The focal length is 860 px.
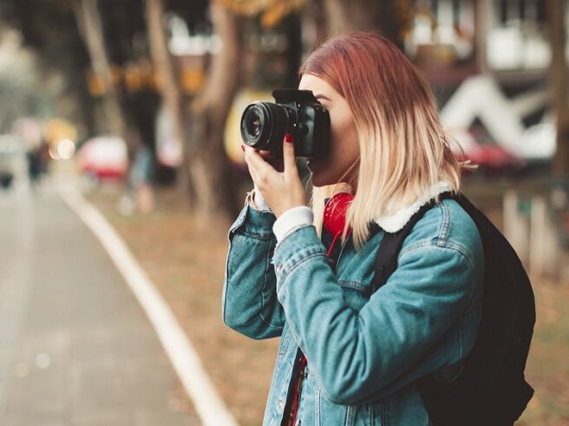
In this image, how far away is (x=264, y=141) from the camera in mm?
1707

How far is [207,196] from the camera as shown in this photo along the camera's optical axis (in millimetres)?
13803

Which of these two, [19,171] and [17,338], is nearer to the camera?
[17,338]

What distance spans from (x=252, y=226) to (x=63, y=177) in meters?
39.7

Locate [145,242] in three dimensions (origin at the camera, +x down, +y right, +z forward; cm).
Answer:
(48, -224, 1394)

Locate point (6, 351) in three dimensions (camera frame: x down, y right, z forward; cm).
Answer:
(114, -228, 710)

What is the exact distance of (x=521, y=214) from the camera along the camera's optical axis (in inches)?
413

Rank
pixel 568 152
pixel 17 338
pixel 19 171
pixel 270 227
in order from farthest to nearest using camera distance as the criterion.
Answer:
pixel 19 171
pixel 568 152
pixel 17 338
pixel 270 227

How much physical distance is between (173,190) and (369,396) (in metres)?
25.2

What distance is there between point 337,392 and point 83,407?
4.34m

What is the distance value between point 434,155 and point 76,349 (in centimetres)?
591

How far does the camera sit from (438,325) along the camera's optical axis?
157 centimetres

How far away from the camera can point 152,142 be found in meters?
27.6

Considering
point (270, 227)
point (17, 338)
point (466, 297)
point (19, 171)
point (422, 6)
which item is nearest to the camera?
point (466, 297)

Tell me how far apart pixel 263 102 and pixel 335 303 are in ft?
1.42

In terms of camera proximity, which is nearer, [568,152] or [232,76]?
[232,76]

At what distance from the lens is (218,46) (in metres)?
13.7

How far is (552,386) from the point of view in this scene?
5454 millimetres

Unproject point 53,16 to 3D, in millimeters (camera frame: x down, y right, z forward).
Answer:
(-6232, -7299, 27355)

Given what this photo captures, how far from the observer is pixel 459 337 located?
1.64 metres

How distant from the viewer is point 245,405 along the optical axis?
17.5 ft

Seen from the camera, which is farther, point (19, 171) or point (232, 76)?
point (19, 171)

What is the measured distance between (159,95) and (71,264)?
674 inches
